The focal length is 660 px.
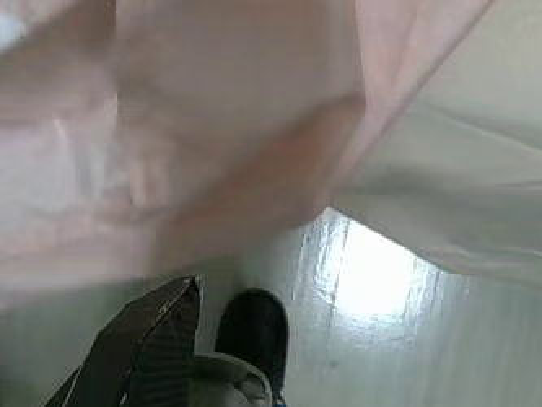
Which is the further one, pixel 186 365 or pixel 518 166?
pixel 518 166

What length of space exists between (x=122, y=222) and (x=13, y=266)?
3.7 cm

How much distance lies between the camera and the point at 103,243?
202mm

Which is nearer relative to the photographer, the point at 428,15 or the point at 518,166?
the point at 428,15

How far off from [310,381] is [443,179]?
0.451m

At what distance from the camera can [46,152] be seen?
18.9 centimetres

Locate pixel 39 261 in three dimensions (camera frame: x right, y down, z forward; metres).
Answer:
(-0.068, 0.017, 0.205)

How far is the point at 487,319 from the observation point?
622mm

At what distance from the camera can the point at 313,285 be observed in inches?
25.50

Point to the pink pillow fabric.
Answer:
[111,43]

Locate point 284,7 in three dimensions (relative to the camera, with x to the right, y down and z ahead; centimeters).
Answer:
(0.3, -4.4, 14.8)

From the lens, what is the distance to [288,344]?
0.651 metres

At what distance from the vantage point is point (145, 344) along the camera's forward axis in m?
0.088

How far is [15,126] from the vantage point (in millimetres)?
186

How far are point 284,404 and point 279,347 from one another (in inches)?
2.24

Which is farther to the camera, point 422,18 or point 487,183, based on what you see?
point 487,183

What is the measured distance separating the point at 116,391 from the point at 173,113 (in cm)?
10.0

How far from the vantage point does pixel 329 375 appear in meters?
0.646
